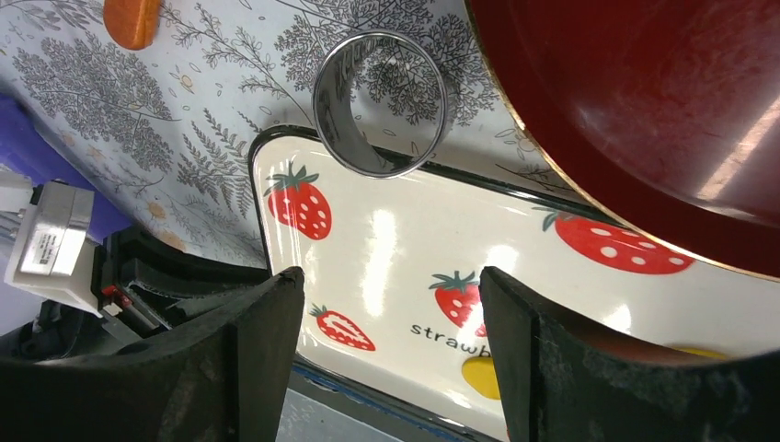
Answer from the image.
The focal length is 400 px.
left or right for the round yellow dough disc at pixel (x=477, y=370)

Right.

Check whether the end effector's approach axis comes within 2 inches of the tray at pixel (x=391, y=241).

No.

how far is the round yellow dough disc at pixel (x=477, y=370) in front of gripper along the direction its pointing

1.3 inches.

How far should the end effector advance along its axis to be level with the tray at pixel (x=391, y=241)?

3.2 inches.

